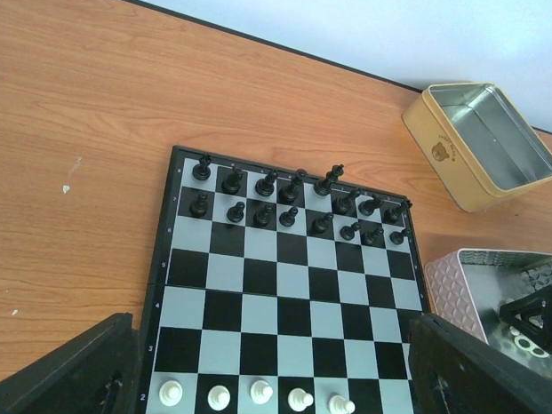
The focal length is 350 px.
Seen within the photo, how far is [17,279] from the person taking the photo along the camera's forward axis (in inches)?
10.02

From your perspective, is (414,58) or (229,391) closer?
(229,391)

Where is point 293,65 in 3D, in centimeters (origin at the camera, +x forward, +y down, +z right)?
(49.9, -20.3, 2.5)

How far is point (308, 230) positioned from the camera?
0.351 metres

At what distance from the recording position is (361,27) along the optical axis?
0.516 metres

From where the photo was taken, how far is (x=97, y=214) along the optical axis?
29.9 centimetres

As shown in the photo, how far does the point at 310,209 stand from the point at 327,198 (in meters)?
0.028

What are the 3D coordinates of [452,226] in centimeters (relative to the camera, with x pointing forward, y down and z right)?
(45.7, 2.6, 23.2)

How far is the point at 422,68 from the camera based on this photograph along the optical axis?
1.904ft

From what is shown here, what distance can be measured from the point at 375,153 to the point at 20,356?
429 millimetres

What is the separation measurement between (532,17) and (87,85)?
60.5 cm

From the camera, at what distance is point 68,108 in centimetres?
33.9

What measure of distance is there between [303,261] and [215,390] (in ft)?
0.445

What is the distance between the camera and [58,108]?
335mm

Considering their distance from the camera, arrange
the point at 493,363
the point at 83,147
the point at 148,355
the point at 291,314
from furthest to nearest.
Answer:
the point at 83,147, the point at 291,314, the point at 148,355, the point at 493,363

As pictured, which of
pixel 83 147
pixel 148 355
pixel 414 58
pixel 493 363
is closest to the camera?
pixel 493 363

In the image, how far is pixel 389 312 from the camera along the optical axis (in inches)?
13.34

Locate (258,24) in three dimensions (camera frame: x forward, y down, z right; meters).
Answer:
(0.508, -0.268, -0.026)

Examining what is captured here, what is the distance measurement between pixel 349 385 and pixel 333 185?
0.202 m

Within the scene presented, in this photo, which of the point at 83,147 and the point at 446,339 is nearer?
the point at 446,339

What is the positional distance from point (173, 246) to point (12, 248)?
0.121 metres

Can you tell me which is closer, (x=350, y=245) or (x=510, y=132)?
(x=350, y=245)

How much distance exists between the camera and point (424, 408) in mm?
82
